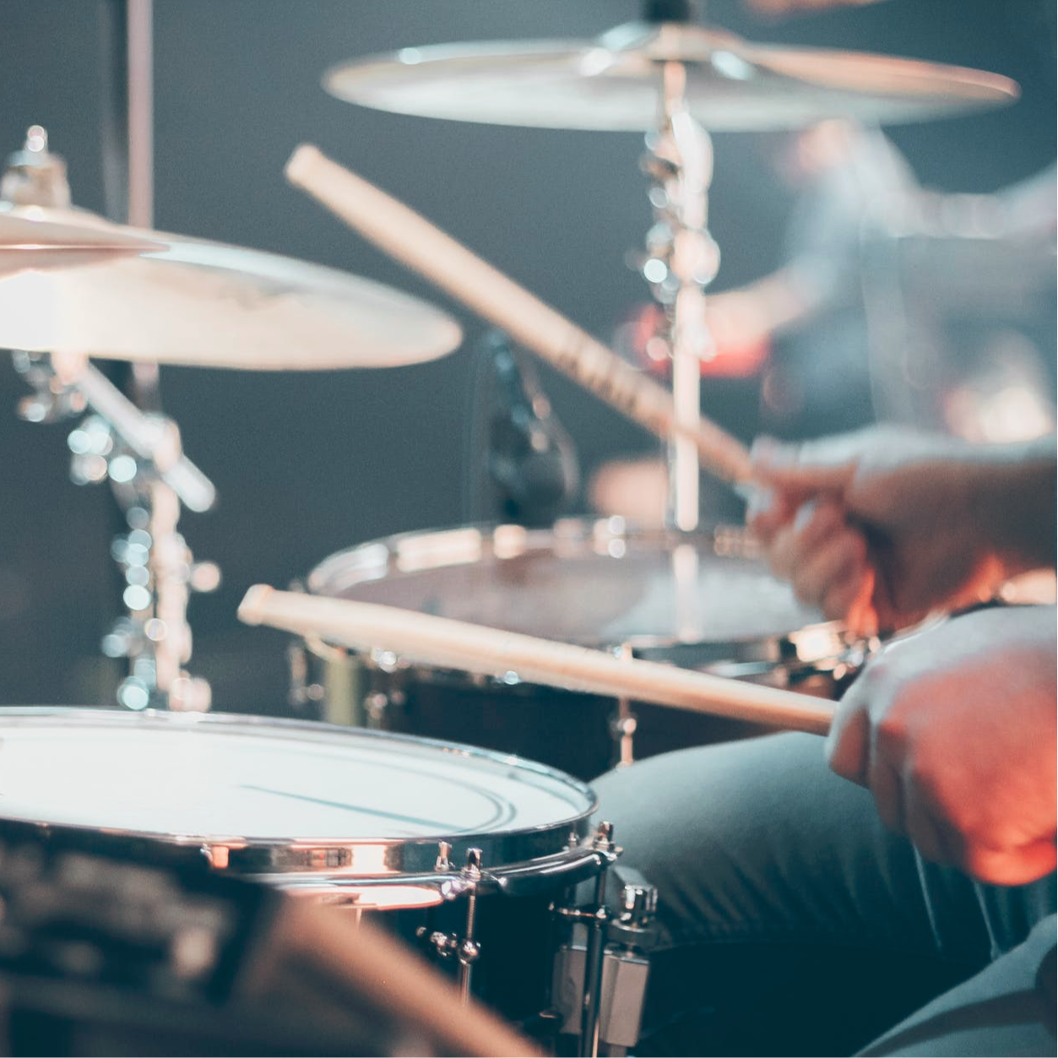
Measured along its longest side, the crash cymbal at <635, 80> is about 0.48 m.
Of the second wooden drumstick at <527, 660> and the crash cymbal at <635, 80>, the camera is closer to the second wooden drumstick.
